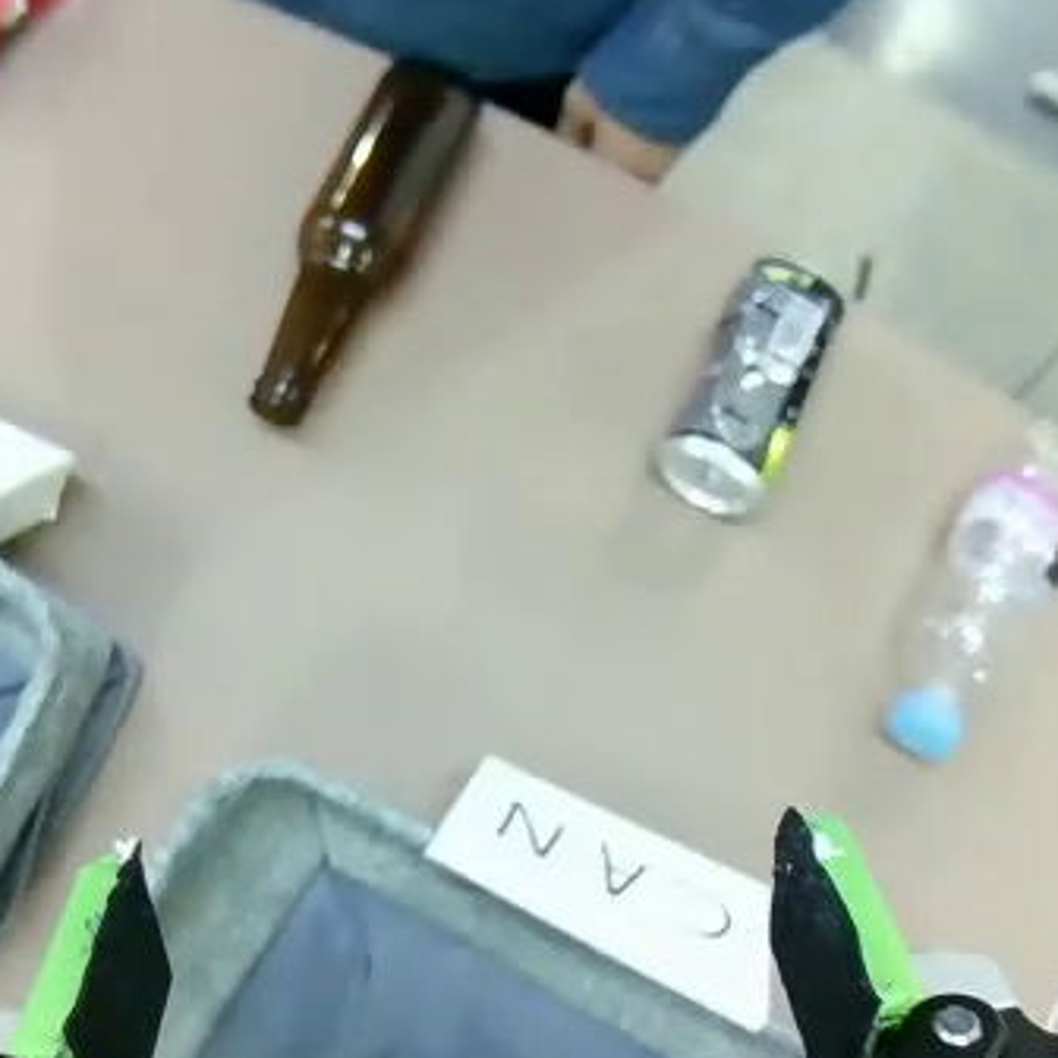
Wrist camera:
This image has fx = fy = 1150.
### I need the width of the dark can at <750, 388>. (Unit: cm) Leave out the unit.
4.8

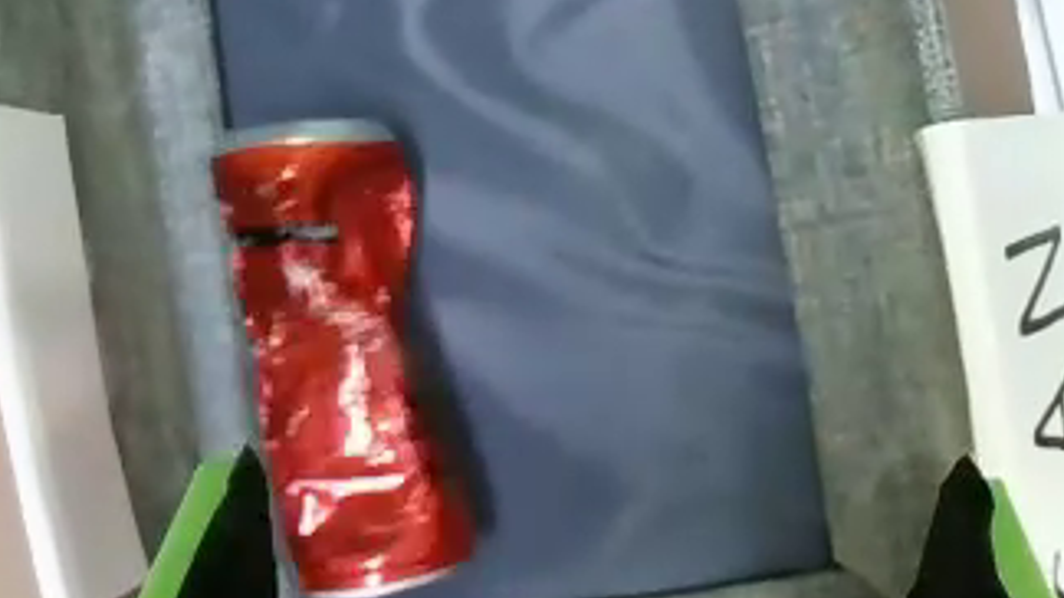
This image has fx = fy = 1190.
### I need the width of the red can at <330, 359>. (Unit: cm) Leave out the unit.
4.3

